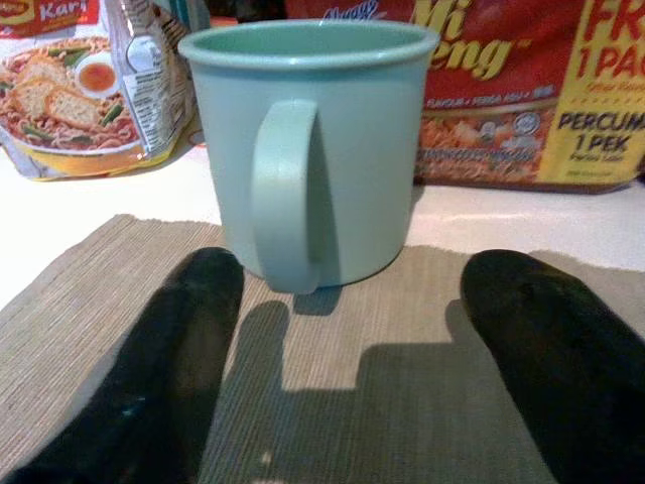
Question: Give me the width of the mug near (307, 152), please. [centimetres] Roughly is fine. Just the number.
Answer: 7

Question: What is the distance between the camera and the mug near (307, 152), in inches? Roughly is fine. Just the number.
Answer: 4

